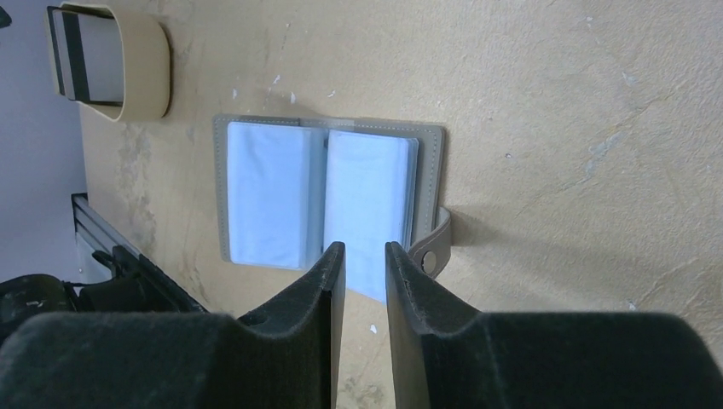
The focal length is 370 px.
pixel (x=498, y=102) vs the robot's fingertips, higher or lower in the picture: higher
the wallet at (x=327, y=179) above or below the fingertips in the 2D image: above
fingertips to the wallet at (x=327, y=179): 3.4 in
